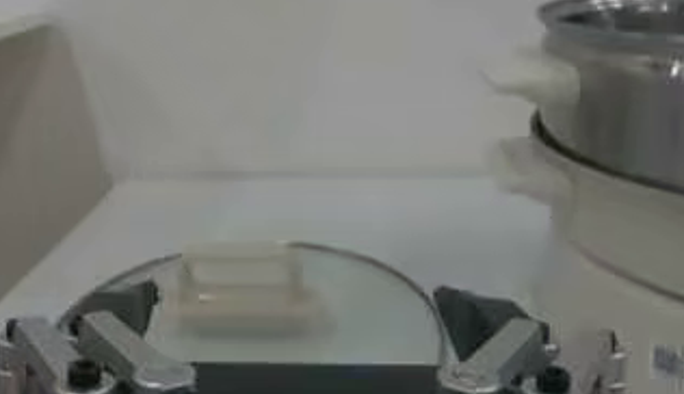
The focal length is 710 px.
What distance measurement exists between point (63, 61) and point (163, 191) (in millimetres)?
199

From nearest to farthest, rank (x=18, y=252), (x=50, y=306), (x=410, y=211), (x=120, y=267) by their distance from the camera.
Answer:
1. (x=50, y=306)
2. (x=120, y=267)
3. (x=410, y=211)
4. (x=18, y=252)

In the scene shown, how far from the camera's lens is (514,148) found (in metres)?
0.480

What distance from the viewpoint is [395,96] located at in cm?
79.7

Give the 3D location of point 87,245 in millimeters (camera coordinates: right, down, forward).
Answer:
(-249, 47, 682)

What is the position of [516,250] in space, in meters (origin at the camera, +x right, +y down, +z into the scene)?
(0.148, 0.044, 0.642)

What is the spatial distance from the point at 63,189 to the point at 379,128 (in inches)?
15.69

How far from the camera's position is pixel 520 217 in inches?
27.54

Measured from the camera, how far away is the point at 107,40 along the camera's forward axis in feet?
2.609

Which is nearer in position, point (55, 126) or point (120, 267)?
point (120, 267)

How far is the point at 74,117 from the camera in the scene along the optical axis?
0.831 m

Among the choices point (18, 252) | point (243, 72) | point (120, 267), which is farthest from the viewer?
point (18, 252)

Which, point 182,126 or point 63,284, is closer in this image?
point 63,284

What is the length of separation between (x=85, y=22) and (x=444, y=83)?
417 millimetres

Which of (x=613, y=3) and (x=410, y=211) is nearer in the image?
(x=613, y=3)

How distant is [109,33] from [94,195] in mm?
204

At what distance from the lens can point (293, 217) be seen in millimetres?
724

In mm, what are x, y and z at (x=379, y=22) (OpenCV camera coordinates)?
(40, -190, 770)

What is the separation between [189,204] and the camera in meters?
0.764

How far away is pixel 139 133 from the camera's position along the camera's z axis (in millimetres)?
833

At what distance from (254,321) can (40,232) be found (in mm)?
470

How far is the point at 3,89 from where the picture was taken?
0.823m

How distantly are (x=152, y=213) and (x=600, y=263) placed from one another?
0.472 m
